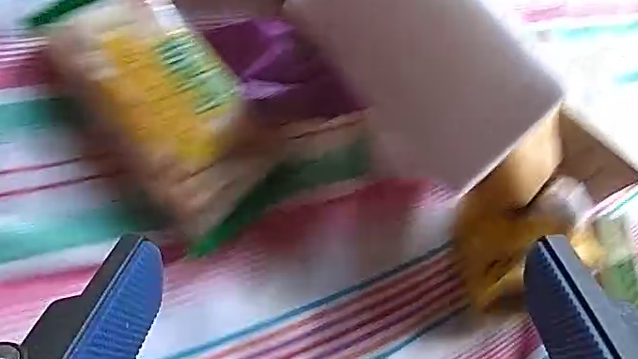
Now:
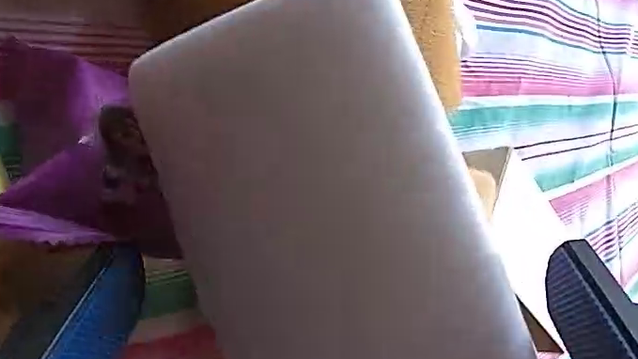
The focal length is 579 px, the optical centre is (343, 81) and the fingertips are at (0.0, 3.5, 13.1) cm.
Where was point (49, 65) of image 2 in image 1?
[237, 28]
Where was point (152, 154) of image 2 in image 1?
[316, 45]
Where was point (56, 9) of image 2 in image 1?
[232, 9]
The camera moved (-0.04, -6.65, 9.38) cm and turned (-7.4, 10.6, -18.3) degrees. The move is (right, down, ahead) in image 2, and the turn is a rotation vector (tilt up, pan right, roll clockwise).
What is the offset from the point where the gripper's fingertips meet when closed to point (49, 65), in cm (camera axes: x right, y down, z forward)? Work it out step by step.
Match in image 1: (237, 28)
Lens distortion: noticeable, but triangulation still works here
With the camera's turn undone = (237, 28) rotated by (7.4, -10.6, 18.3) degrees = (155, -103)
Disparity in y = -103 − 65 = -168 px
Pixels from centre = -103 − 81 = -184 px
Depth = (focal length × move down − pixels from centre × move ahead) ÷ disparity = (579 × (-6.65) − (-184) × 9.38) ÷ (-168) = (-3850.35 − (-1725.92)) ÷ (-168) = -2124.43 ÷ (-168) = 12.6 cm
Right of the camera ≈ -7.1 cm
Down from the camera ≈ -0.4 cm
Offset = (right, down, depth) − fingertips = (-7.1, -0.4, 12.6) − (0.0, 3.5, 13.1) = (-7.1, -3.9, -0.5) cm
Is that point where the fingertips would close? no
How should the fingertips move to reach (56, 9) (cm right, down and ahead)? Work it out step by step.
Match in image 1: (232, 9)
Lens distortion: noticeable, but triangulation still works here
With the camera's turn undone = (232, 9) rotated by (7.4, -10.6, 18.3) degrees = (156, -125)
Disparity in y = -125 − 9 = -134 px
Pixels from centre = -125 − 81 = -206 px
Depth = (focal length × move down − pixels from centre × move ahead) ÷ disparity = (579 × (-6.65) − (-206) × 9.38) ÷ (-134) = (-3850.35 − (-1932.28)) ÷ (-134) = -1918.07 ÷ (-134) = 14.3 cm
Right of the camera ≈ -7.8 cm
Down from the camera ≈ -2.0 cm
Offset = (right, down, depth) − fingertips = (-7.8, -2.0, 14.3) − (0.0, 3.5, 13.1) = (-7.8, -5.5, 1.2) cm
Is that point where the fingertips would close? no
